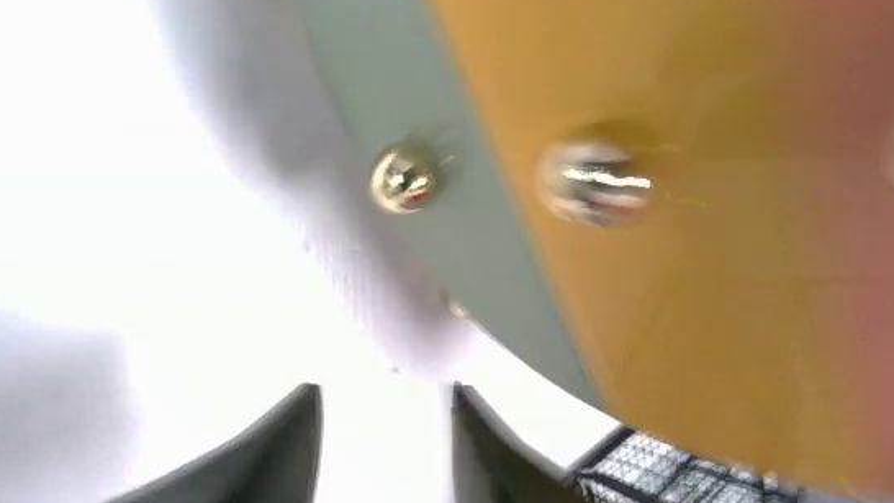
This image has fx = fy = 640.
### How big is the gap between the gripper tips and the larger chrome knob at pixel (595, 187) (centimeters)? Round it. Number only.
7

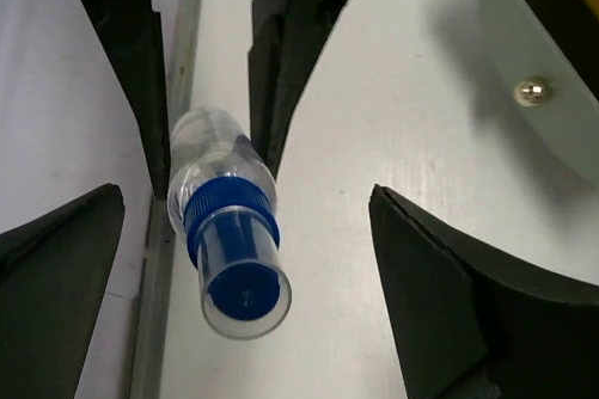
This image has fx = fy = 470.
### How big is the gap between the gripper tips and the bottle (centimeters)? Round it. Number only.
4

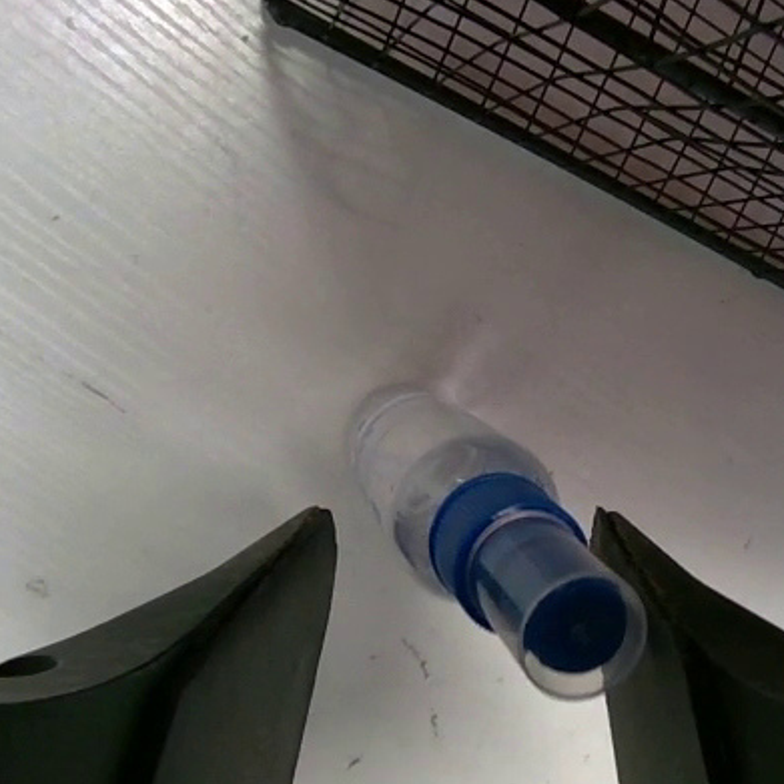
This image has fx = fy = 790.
### How big is the gap between the gripper tips and the bottle (centimeters)? Round it. Number only.
3

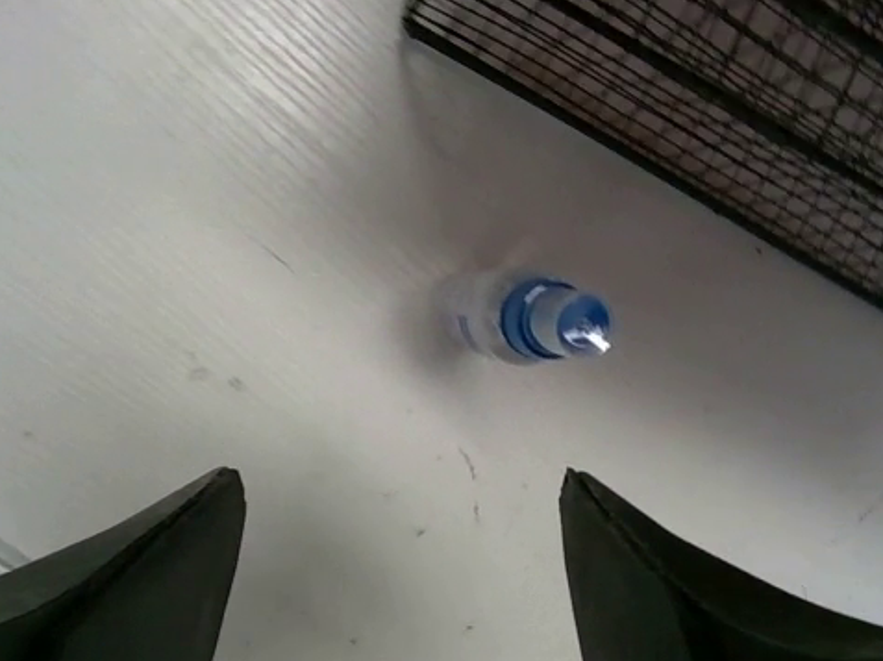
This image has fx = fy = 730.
### How big is the gap between the gripper tips and the bottle (centimeters)? Round it. Number only.
8

